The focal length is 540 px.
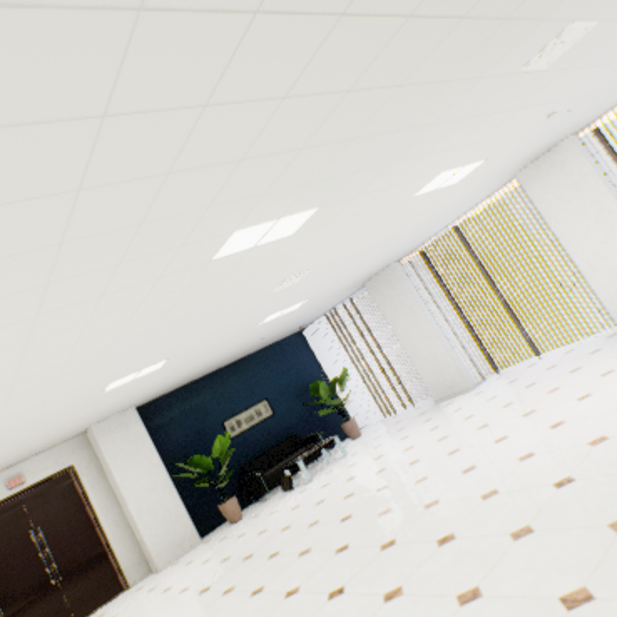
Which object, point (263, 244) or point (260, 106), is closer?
point (260, 106)

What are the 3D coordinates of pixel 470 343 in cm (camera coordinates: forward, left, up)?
(1169, -334, -74)

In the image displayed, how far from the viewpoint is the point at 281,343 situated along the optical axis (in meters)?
13.9

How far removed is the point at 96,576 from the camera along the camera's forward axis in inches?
373

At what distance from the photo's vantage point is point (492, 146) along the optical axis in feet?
20.8

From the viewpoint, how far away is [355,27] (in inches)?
98.3

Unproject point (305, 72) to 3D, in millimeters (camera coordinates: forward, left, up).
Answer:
(2606, 29, 1141)

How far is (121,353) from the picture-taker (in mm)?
5867

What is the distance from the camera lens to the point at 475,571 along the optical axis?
3.90m

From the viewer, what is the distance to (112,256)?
3.32 m

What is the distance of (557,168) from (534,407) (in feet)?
12.5

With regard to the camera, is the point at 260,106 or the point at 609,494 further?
the point at 609,494

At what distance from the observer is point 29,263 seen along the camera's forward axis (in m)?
2.79

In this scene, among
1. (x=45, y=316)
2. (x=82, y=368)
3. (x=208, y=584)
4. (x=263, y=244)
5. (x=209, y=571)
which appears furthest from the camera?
(x=209, y=571)

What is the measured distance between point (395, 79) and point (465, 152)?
292 centimetres

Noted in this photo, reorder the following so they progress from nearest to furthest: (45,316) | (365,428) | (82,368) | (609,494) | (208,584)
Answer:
(45,316) < (609,494) < (82,368) < (208,584) < (365,428)

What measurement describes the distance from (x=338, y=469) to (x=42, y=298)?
8.02 metres

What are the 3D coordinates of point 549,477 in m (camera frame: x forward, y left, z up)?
(4.87, -2.04, -1.46)

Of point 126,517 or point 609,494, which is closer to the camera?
point 609,494

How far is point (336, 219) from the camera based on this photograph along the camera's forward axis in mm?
5575

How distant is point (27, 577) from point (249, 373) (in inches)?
244

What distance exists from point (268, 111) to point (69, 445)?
9.34 metres

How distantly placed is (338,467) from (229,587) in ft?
14.2
